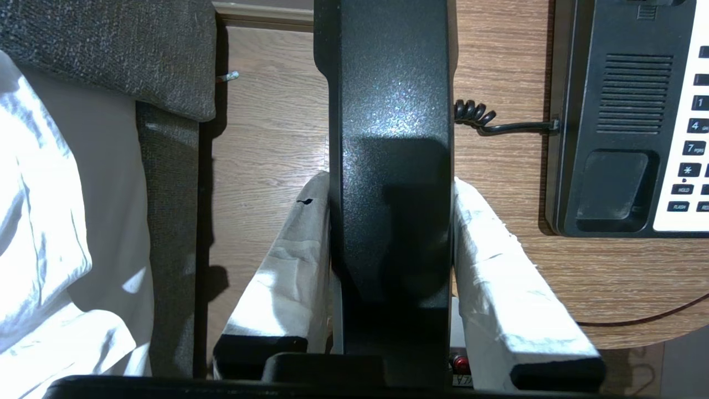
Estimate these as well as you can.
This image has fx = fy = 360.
<question>I need to know: is point 608,45 nearer the camera than point 552,204 is? Return a boolean.</question>
<answer>true</answer>
<question>How much farther from the camera is point 251,85 than point 580,204 (mm)? Just the number.</question>
<answer>577</answer>
<question>What distance separates point 498,344 from the camera (mm)? Just the number.</question>
<answer>59</answer>
